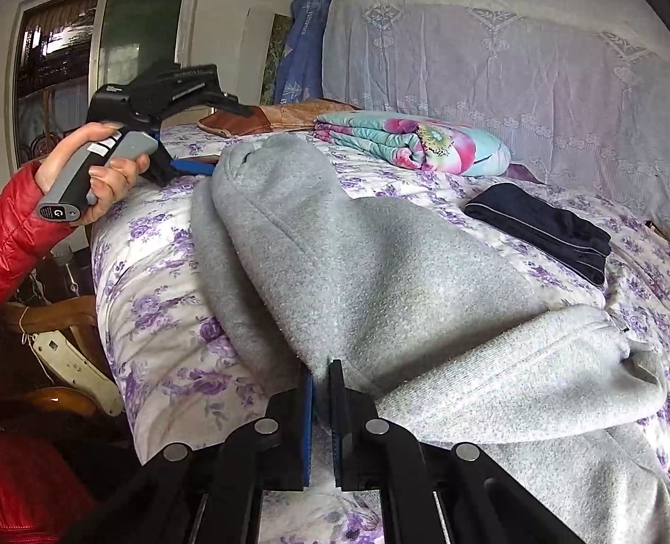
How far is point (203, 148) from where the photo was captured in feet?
1.753

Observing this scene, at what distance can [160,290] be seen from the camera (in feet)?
0.649

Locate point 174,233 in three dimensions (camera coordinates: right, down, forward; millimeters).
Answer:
(-160, -41, 262)

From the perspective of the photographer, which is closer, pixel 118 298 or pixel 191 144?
pixel 118 298

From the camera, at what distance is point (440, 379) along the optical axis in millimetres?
114

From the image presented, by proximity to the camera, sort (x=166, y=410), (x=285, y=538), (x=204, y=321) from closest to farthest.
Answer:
(x=285, y=538), (x=166, y=410), (x=204, y=321)

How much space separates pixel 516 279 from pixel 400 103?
3.403ft

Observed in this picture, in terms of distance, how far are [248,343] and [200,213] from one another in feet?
0.542

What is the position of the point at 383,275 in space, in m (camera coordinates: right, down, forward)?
(0.029, 0.002, 0.175)

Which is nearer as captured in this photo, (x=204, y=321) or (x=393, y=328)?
(x=393, y=328)

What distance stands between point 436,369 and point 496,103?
949mm

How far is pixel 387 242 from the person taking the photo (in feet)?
0.667

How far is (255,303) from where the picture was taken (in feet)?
0.558

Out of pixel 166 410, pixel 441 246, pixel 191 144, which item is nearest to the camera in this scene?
pixel 166 410

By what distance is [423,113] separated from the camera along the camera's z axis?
36.68 inches

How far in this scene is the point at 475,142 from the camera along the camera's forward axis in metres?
0.636

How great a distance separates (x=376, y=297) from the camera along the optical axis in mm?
163

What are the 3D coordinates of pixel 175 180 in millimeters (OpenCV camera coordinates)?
(-230, -139, 373)

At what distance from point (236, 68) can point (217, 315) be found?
1.896 metres

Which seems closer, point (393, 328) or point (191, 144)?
point (393, 328)

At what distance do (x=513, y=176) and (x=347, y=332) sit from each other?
2.872 ft

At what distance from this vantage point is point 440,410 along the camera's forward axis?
10.7 centimetres
